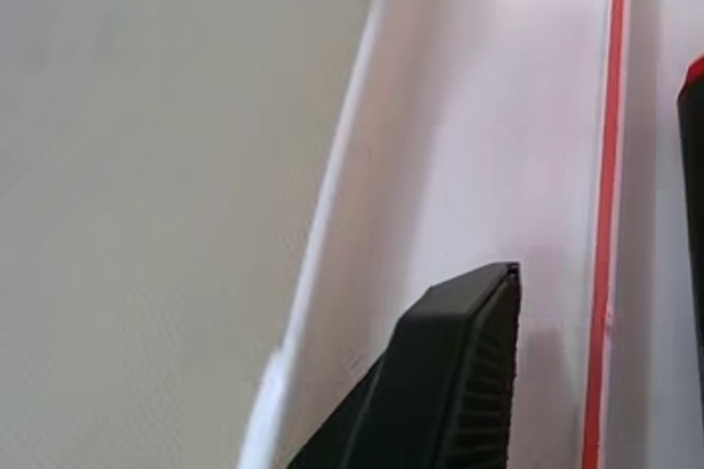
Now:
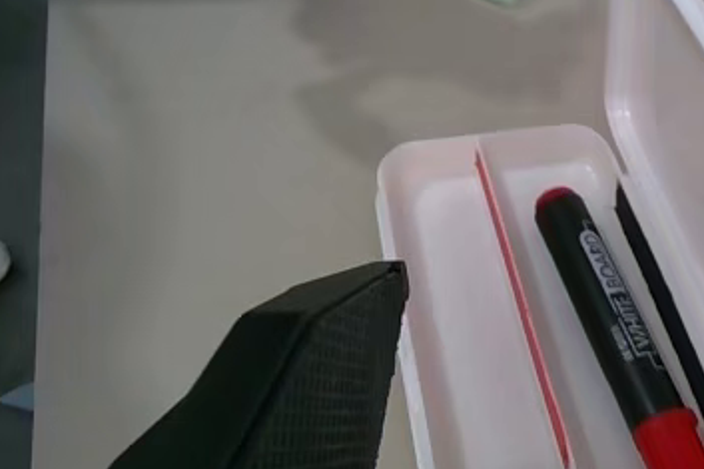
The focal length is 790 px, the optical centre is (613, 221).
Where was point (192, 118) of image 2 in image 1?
out of view
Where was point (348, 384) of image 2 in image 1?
on the gripper
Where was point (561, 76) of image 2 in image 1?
out of view
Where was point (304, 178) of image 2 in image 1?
out of view
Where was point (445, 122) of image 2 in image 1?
out of view
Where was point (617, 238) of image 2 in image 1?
out of view
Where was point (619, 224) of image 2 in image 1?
out of view
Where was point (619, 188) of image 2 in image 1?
out of view
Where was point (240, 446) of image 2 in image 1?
on the gripper
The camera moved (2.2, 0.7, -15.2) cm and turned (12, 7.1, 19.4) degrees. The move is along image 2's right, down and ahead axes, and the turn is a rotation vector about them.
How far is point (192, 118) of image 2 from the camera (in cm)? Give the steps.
Same point in image 1: out of view, so can't triangulate
Depth by eye ≈ 31.4 cm
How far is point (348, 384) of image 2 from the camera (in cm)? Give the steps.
Same point in image 1: it moves with the camera, so can't triangulate
Depth by eye ≈ 8.1 cm
